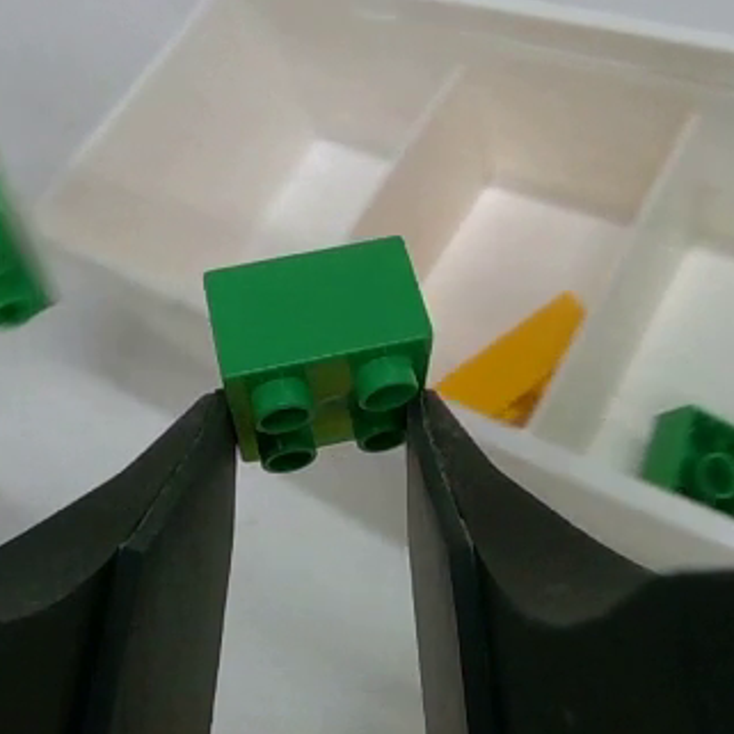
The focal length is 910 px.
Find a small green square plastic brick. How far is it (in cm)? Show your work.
Position in the image: (321, 334)
Edges: (223, 376), (432, 334)
Span in the image = √((432 - 223)² + (376 - 334)²) = 213 px
True span ≈ 3.0 cm
Distance from the camera = focal length × true span / span in the image = 910 × 3.0 / 213 = 12.8 cm
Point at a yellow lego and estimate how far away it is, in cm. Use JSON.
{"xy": [499, 383], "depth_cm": 28.9}
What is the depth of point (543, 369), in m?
0.289
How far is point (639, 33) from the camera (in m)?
0.273
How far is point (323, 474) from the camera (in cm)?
33.3
